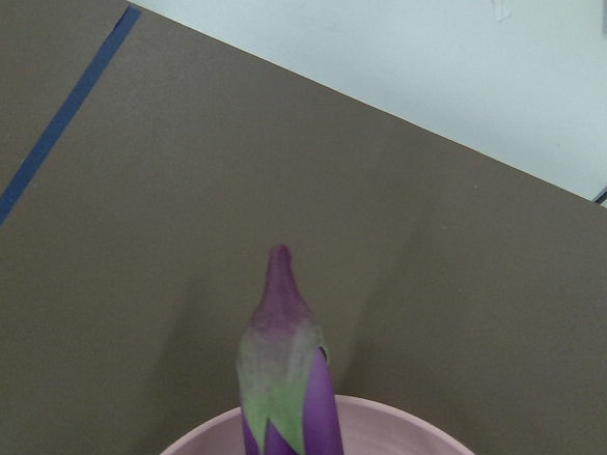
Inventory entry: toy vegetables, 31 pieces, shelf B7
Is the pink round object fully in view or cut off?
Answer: It is cut off by the bottom edge of the photo.
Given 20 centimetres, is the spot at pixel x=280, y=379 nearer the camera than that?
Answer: yes
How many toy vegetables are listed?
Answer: The entry lists 31 pieces.
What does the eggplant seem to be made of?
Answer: It seems to be made of smooth plastic, like a toy.
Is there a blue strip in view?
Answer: Yes, a dark blue strip runs along the left side.
